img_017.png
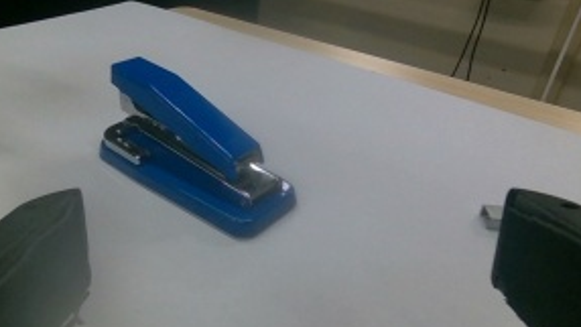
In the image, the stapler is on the left.
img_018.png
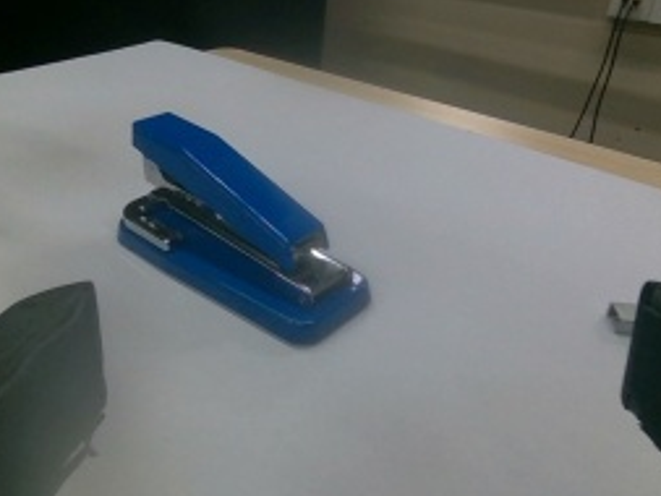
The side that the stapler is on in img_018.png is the left.
